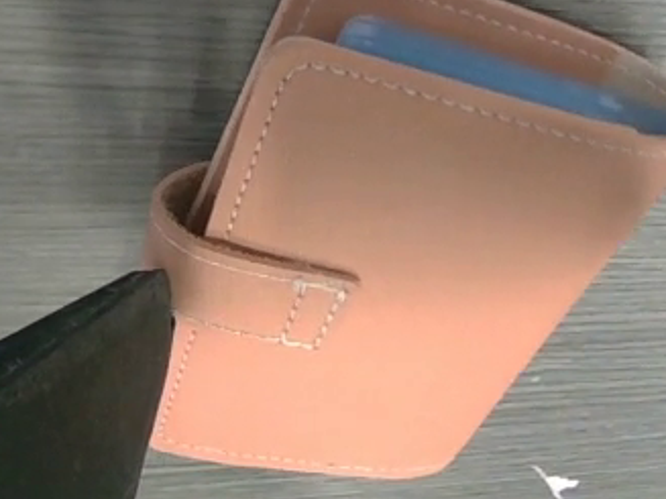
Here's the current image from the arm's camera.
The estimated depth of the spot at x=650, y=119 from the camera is 0.14 metres.
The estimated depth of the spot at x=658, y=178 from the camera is 0.13 metres.
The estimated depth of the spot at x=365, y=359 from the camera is 0.16 metres.
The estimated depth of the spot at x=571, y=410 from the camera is 0.23 metres.
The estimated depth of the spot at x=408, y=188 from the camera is 0.13 metres.
